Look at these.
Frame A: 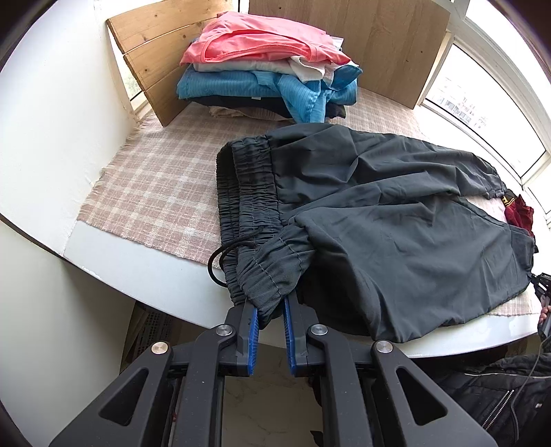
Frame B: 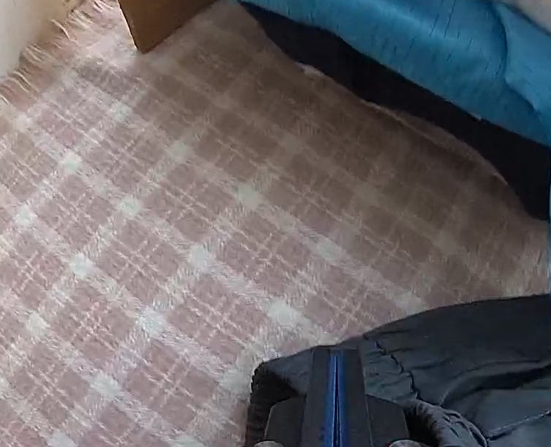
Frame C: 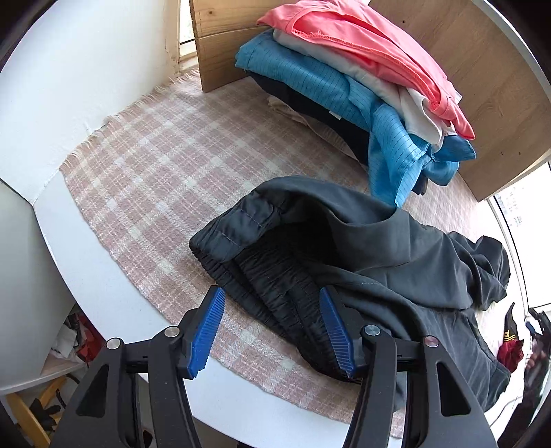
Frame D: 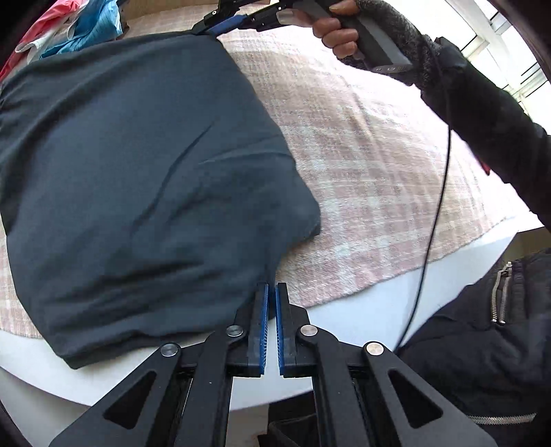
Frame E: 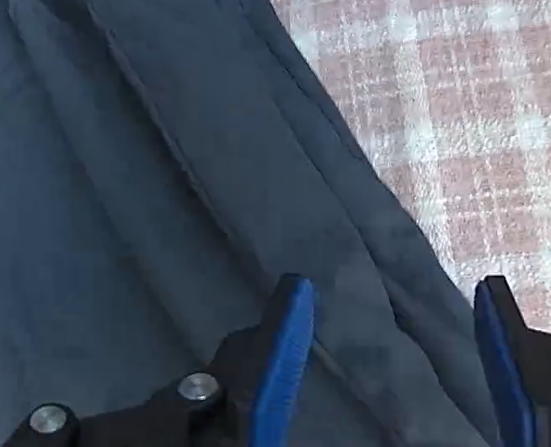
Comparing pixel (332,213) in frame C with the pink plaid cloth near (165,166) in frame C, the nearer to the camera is pixel (332,213) in frame C.
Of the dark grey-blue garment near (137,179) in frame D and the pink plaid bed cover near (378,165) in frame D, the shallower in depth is the dark grey-blue garment.
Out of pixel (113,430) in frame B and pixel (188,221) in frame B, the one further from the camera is pixel (188,221) in frame B.
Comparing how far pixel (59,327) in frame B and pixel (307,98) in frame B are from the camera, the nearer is pixel (59,327) in frame B.
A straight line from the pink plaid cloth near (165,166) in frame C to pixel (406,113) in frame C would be 268 millimetres long.
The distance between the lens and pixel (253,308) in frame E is 217 millimetres.
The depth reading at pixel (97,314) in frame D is 100 millimetres.
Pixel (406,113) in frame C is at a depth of 158 millimetres.
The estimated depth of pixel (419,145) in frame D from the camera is 210 millimetres.
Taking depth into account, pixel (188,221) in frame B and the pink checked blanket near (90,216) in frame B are 54 millimetres apart.
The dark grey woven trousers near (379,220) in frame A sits 243 millimetres from the camera.
